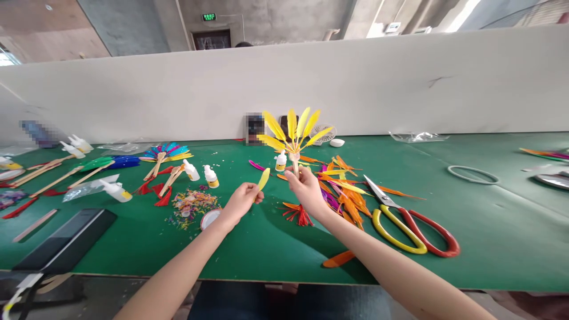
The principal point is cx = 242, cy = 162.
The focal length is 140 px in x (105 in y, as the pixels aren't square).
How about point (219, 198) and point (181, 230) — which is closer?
point (181, 230)

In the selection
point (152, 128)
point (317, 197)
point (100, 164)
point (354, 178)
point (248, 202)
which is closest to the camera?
point (317, 197)

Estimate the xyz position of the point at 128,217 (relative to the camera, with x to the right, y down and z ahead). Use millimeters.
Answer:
(-278, 179, 348)

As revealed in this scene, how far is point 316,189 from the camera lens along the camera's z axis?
10.09 inches

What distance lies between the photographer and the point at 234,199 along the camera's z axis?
28.1 cm

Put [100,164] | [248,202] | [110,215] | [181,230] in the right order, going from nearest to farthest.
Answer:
1. [248,202]
2. [181,230]
3. [110,215]
4. [100,164]

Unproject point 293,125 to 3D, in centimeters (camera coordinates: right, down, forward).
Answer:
(10.1, -9.4, 28.4)

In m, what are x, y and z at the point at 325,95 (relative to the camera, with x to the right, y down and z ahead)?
(0.379, -0.404, 0.656)

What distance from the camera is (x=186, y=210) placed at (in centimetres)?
34.6

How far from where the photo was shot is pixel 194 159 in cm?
57.2

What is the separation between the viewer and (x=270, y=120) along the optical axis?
26.4cm

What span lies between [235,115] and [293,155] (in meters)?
0.49

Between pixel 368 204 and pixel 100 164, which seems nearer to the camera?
pixel 368 204

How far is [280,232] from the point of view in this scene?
0.28 m

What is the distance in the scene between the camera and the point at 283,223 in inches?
11.87

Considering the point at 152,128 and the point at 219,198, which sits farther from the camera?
the point at 152,128

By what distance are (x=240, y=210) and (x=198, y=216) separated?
0.427 ft

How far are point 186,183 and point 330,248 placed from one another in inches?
15.40

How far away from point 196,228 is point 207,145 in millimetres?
457

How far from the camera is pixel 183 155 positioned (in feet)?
1.92

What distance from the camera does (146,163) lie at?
1.849 feet

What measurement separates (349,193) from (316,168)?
0.439 ft

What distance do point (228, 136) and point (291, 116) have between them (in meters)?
0.43
